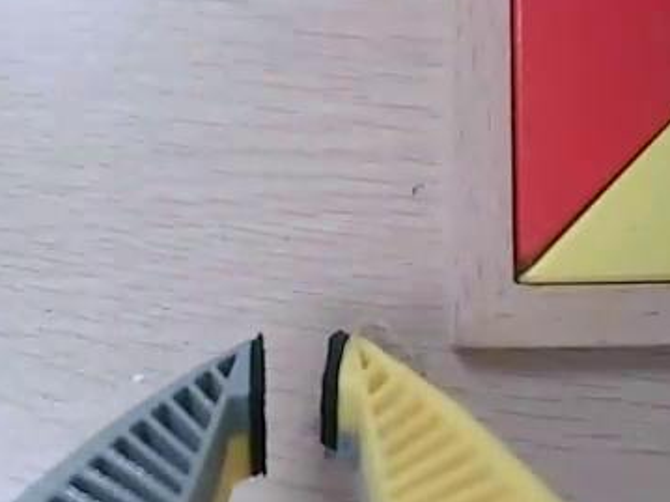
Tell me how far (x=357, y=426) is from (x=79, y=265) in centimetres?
5.6

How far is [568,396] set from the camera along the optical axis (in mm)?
138

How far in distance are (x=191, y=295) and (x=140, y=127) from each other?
0.098 ft

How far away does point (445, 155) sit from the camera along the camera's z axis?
0.468ft

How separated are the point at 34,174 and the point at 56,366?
0.107 feet

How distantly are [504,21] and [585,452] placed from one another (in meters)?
0.071

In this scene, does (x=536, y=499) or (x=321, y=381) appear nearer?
(x=536, y=499)

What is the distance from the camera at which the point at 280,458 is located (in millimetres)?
138

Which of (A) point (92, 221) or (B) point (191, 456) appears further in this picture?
(A) point (92, 221)

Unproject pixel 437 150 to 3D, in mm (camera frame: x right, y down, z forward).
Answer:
(17, -17, 143)

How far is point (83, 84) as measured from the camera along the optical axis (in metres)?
0.144

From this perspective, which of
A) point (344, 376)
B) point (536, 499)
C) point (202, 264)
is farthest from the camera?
point (202, 264)

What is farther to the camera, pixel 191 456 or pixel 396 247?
pixel 396 247

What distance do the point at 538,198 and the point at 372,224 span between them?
27 millimetres

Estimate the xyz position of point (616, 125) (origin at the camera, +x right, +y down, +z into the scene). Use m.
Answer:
(0.044, -0.020, 0.136)

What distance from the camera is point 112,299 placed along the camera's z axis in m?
0.140

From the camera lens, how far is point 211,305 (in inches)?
5.52

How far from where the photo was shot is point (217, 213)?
14.1 centimetres

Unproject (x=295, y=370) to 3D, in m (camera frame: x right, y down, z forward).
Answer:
(-0.006, 0.020, 0.139)

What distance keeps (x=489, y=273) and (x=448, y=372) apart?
17 mm

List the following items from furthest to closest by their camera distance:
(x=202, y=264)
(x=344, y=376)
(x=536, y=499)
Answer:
1. (x=202, y=264)
2. (x=344, y=376)
3. (x=536, y=499)

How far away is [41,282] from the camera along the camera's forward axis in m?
0.141

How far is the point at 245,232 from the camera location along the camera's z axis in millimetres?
139
